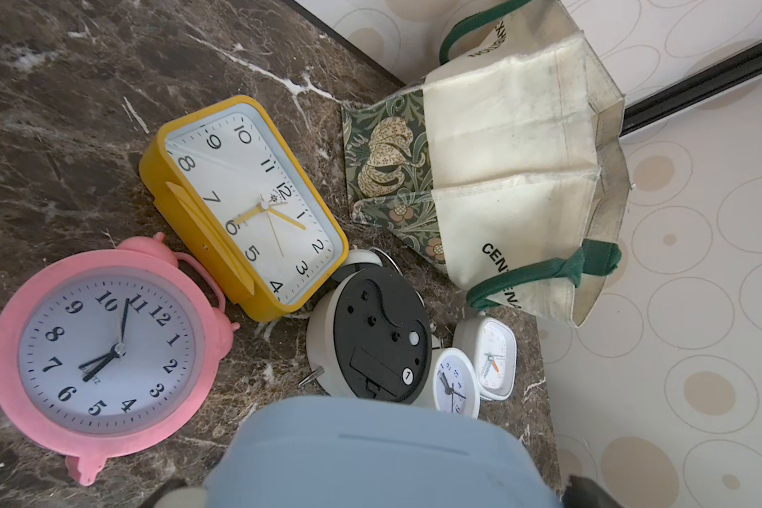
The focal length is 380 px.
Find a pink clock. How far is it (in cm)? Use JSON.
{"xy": [112, 337], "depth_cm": 21.3}
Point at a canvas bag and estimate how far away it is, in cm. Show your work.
Location: (487, 168)
Edge pixels: (433, 70), (586, 315)
Apparent size = sqrt((586 - 433)^2 + (315 - 70)^2) = 289 px
Actual size: about 27.6 cm
Depth = focal length * actual size / apparent size = 380 * 27.6 / 289 = 36.3 cm
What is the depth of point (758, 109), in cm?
55.2
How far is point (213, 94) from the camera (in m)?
0.318
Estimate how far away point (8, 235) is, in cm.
21.1
